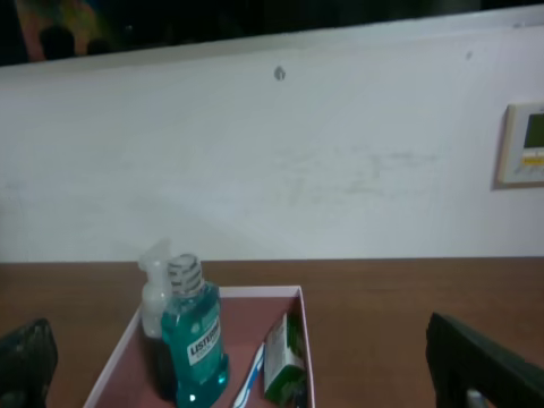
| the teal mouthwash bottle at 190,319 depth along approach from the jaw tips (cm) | 20.2 |
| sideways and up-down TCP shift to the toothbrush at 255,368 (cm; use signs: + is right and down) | 2.7, 29.2 |
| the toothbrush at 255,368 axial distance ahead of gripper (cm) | 24.6 |
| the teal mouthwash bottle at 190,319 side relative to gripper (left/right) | left |
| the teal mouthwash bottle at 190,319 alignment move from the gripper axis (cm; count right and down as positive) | -4.0, 17.6 |
